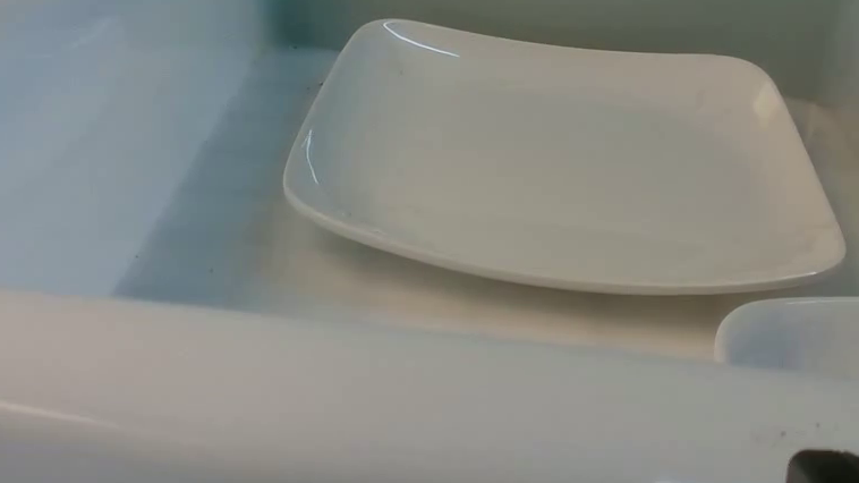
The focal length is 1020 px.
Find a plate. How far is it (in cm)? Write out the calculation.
Position in the image: (546, 166)
Endpoints: (298, 134), (824, 192)
Span in pixels = sqrt((824 - 298)**2 + (192 - 134)**2) = 529 px
True span ~ 23.0 cm
Distance = focal length * true span / span in pixels = 1020 * 23.0 / 529 = 44.3 cm
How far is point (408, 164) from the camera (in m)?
0.455
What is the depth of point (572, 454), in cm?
11.9
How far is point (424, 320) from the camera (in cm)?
37.4
